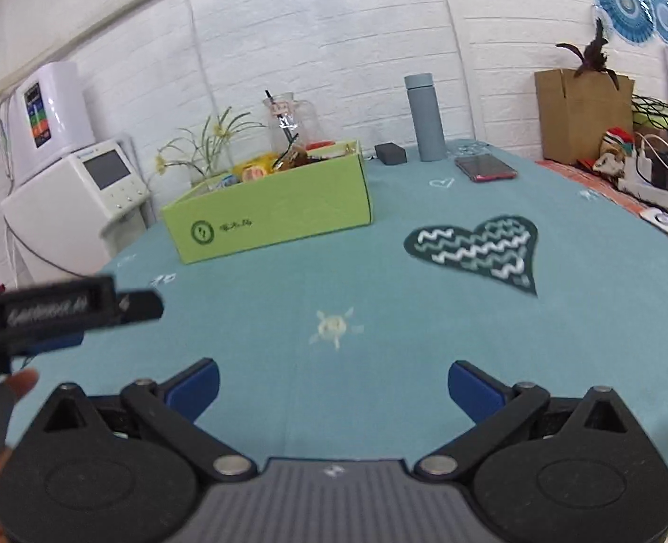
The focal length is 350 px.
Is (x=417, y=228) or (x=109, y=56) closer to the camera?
(x=417, y=228)

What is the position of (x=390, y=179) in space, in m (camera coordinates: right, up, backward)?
(0.103, 0.168, -0.622)

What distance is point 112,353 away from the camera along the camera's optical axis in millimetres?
317

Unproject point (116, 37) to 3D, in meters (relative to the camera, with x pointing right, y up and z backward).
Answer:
(-0.650, 0.703, -0.725)

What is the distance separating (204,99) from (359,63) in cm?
42.4

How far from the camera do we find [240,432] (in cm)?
19.8

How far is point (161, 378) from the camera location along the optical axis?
262 millimetres

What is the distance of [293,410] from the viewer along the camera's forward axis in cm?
20.6

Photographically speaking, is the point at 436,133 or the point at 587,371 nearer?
the point at 587,371

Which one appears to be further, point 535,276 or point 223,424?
point 535,276

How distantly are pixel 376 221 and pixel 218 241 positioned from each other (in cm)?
21.3

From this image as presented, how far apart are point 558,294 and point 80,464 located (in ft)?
0.96

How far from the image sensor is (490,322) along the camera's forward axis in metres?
0.23

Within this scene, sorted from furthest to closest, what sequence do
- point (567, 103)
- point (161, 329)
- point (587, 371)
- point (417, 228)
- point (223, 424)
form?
point (567, 103) → point (417, 228) → point (161, 329) → point (223, 424) → point (587, 371)

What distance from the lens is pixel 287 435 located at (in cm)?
18.9

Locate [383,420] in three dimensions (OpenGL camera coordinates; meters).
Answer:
(0.028, -0.084, -0.184)

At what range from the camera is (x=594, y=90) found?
2.023 ft

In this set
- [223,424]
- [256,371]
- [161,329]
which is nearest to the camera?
[223,424]

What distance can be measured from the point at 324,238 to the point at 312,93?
0.57 metres

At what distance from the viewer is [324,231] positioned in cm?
44.7

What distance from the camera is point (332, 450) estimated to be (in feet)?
0.57

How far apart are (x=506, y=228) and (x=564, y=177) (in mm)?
217

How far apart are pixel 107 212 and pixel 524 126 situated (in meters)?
1.14
